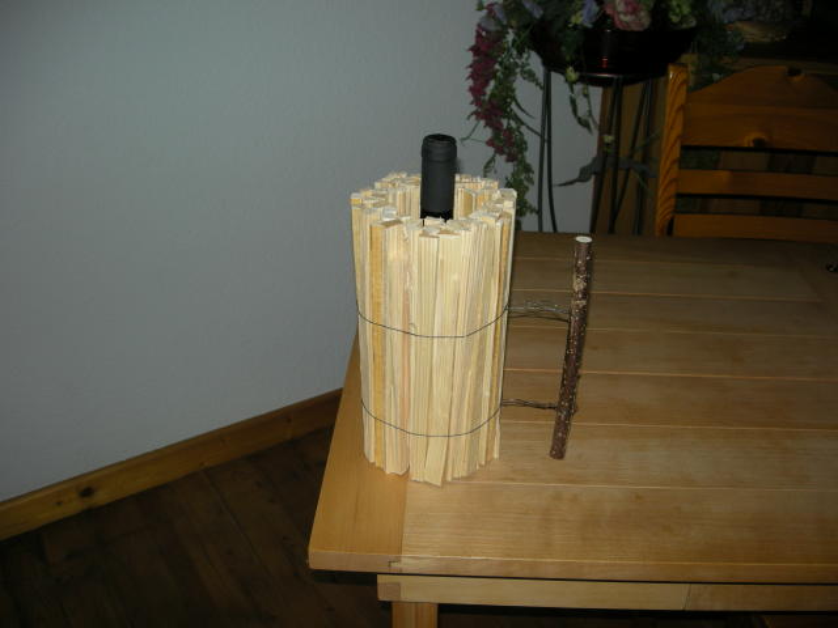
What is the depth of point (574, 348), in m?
0.770
